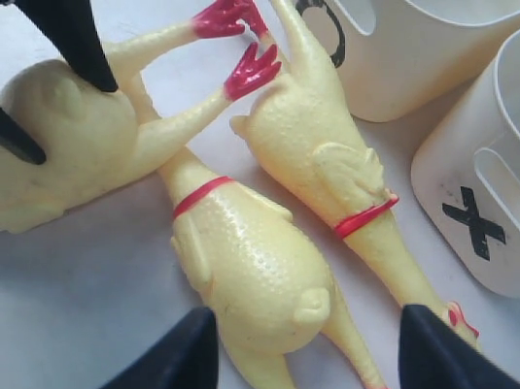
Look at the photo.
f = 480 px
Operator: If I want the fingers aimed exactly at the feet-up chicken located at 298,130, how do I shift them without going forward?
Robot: Left by 0.4 centimeters / up by 1.1 centimeters
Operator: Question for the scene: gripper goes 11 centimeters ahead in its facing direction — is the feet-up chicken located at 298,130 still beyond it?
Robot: Yes
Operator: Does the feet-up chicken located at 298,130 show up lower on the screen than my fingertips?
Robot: No
